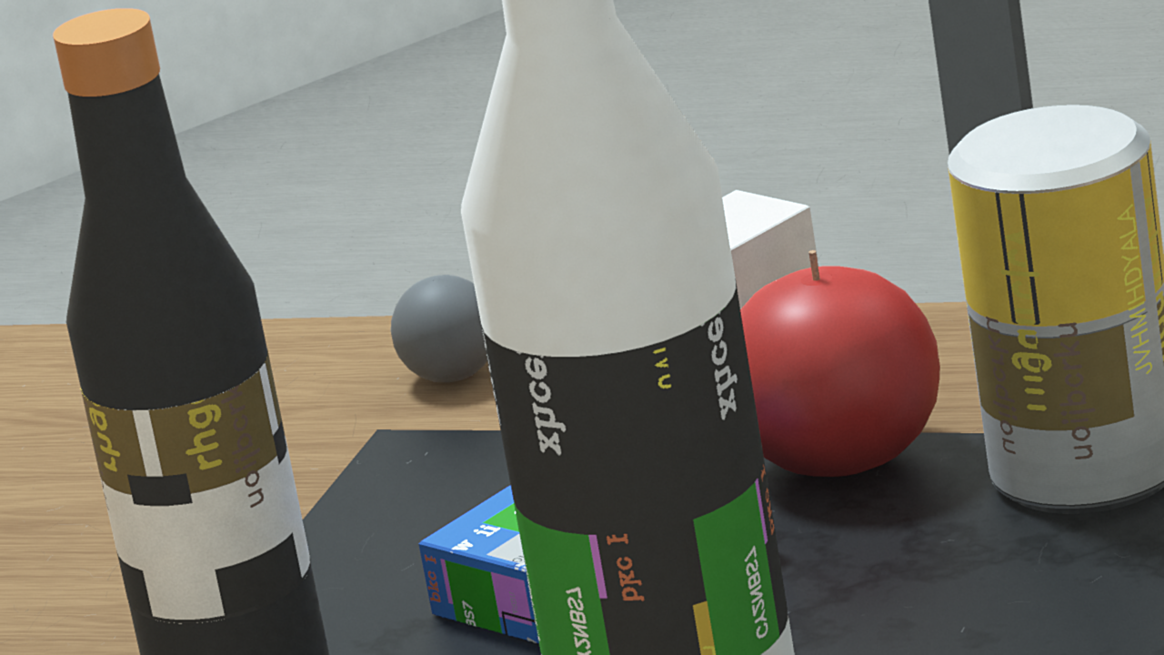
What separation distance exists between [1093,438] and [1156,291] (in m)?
0.052

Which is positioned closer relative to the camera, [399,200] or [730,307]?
[730,307]

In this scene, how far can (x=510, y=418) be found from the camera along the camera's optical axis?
1.321 meters

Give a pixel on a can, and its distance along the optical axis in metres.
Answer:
(1065, 304), 1.451 metres

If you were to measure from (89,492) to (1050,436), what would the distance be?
1.204 feet

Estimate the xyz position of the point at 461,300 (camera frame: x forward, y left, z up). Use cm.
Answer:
(164.7, 4.4, 1.0)

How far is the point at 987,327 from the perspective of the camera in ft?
4.828

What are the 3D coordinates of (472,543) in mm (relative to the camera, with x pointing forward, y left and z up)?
(1474, 36, -71)

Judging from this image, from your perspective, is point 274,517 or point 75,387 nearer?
point 274,517

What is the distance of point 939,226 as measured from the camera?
396.2cm

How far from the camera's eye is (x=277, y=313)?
401.9 centimetres

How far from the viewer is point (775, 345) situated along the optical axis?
150.8 centimetres

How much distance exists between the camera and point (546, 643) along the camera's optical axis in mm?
1355

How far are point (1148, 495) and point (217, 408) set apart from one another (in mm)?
315

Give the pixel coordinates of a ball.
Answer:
(439, 329)

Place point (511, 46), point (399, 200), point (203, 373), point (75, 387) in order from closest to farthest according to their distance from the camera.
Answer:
1. point (511, 46)
2. point (203, 373)
3. point (75, 387)
4. point (399, 200)

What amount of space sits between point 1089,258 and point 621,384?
8.55 inches

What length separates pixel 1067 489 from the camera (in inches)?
58.24

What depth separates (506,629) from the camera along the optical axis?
4.820 feet
